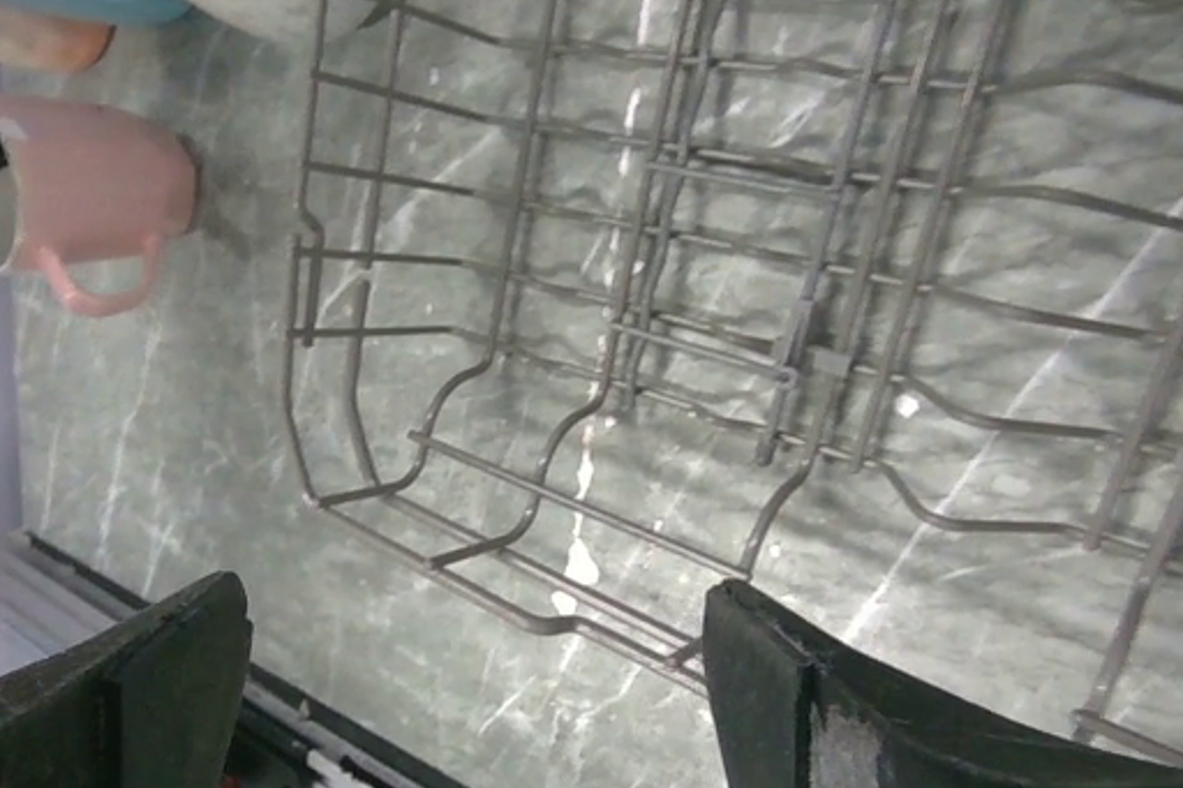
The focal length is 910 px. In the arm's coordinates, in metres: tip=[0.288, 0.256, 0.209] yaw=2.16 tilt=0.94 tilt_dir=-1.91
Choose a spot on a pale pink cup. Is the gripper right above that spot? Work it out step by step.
Pale pink cup: at (100, 186)
Going straight down, the gripper lands at: (874, 456)
Offset right in the picture ~ -0.359 m
Offset up in the picture ~ 0.107 m
Picture right, in the arm's axes = (cos(yaw), sin(yaw)) = (cos(2.16), sin(2.16)) = (-0.556, 0.831)
Picture up, in the arm's axes = (-sin(yaw), cos(yaw)) = (-0.831, -0.556)
Move = offset right * picture right + offset up * picture up = -0.359 * (-0.556, 0.831) + 0.107 * (-0.831, -0.556) = (0.111, -0.358) m
New position = tip + move = (0.288, 0.256) + (0.111, -0.358) = (0.399, -0.102) m
Distance to move = sqrt(0.111**2 + (-0.358)**2) = 0.375 m
Lined up (within 0.02 m)? 0.375 >= 0.02, so no
